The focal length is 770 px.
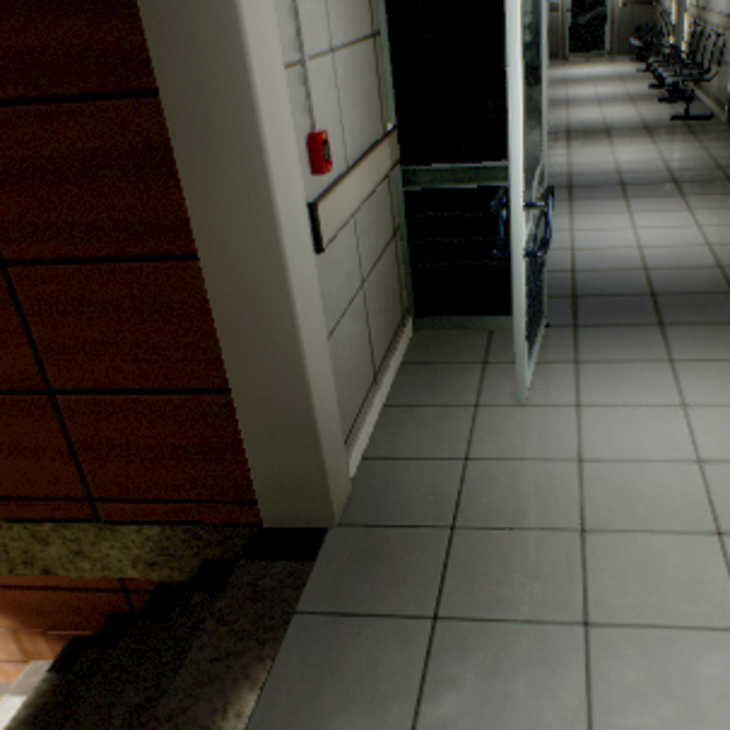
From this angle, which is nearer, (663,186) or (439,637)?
(439,637)

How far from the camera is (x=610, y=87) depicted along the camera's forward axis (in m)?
13.7

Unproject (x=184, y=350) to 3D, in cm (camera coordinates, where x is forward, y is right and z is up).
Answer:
(287, -63, 3)

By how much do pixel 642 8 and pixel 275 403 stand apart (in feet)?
59.9

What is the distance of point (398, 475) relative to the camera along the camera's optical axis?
10.9ft

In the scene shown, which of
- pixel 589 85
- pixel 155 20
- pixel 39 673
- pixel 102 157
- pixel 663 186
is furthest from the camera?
pixel 589 85

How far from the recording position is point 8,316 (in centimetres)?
297

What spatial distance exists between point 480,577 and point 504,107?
8.48ft

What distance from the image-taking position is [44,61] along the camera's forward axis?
8.30 ft

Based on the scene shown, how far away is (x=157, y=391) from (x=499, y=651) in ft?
5.14

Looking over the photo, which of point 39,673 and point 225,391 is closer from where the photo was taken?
point 225,391

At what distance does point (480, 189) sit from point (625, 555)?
238 centimetres

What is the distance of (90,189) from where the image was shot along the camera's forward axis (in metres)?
2.68

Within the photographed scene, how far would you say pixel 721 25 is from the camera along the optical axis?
10.1m

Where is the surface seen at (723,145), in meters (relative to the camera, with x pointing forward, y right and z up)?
(8.64, 4.08, 2.44)

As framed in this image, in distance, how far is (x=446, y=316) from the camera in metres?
4.72

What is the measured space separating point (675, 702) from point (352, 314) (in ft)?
6.87

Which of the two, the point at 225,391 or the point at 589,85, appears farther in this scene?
the point at 589,85

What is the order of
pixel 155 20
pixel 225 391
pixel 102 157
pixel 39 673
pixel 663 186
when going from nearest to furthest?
pixel 155 20 < pixel 102 157 < pixel 225 391 < pixel 39 673 < pixel 663 186

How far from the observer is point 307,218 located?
2.81 m

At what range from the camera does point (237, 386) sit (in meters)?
2.85

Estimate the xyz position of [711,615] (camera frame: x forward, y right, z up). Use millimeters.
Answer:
(2335, 1133, -819)

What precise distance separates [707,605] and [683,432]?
1139mm
